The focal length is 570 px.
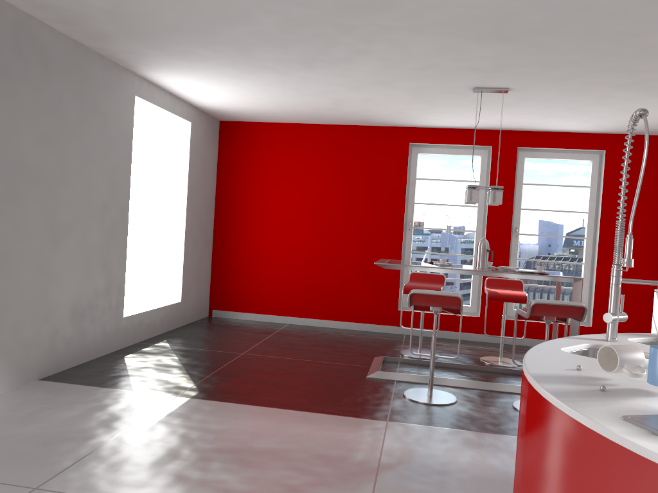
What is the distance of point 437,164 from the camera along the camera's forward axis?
7185 millimetres

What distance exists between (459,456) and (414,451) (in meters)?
0.26

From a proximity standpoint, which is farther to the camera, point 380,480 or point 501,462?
point 501,462

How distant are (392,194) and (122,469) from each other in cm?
501

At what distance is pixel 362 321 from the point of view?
7.26 meters

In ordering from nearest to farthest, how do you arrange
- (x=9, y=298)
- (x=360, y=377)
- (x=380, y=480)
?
(x=380, y=480), (x=9, y=298), (x=360, y=377)

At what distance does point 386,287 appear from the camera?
283 inches

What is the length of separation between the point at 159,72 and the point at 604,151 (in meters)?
5.09

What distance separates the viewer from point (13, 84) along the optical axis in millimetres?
3796

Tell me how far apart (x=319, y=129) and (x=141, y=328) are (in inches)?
130

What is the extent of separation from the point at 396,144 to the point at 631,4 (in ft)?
13.4

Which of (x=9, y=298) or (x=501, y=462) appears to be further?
(x=9, y=298)

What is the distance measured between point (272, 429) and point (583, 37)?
3184mm

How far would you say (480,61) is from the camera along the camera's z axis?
4316 mm

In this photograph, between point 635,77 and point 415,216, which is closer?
point 635,77

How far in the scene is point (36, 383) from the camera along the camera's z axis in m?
4.16

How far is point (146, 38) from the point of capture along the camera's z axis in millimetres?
4274

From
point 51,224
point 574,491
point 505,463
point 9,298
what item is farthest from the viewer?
point 51,224

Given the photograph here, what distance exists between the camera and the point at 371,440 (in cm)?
345

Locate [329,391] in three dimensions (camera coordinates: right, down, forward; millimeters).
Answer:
(7, 1131, 4428)

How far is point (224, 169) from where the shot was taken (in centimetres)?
752

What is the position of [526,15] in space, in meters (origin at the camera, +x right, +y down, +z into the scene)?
(1.17, -1.37, 3.37)

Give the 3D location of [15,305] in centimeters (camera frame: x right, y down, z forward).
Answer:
(-218, 41, 396)
